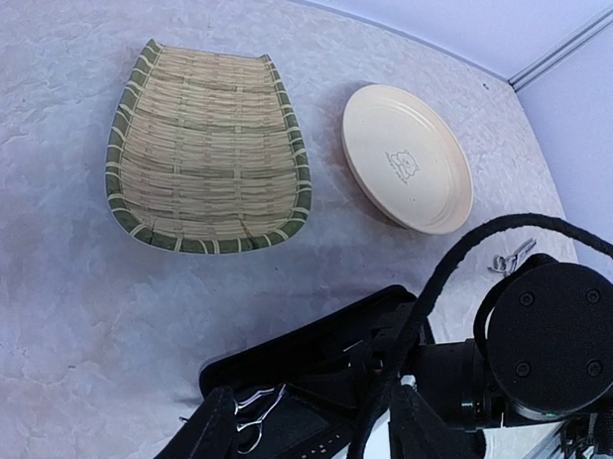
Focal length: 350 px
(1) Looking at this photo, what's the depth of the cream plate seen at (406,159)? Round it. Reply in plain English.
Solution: Estimated at 41 centimetres.
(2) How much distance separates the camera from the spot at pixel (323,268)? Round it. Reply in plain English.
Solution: Estimated at 32 centimetres.
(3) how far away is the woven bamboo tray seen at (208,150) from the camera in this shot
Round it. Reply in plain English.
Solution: 30 centimetres or so.
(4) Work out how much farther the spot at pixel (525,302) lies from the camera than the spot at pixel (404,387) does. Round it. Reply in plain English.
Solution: Around 4 centimetres, I think.
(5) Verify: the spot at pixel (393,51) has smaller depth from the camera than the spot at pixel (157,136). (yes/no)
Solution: no
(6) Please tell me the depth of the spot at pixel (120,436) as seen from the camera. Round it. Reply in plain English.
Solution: It's roughly 20 centimetres from the lens.
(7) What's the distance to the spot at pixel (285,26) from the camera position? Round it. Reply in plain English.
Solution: Roughly 41 centimetres from the viewpoint.
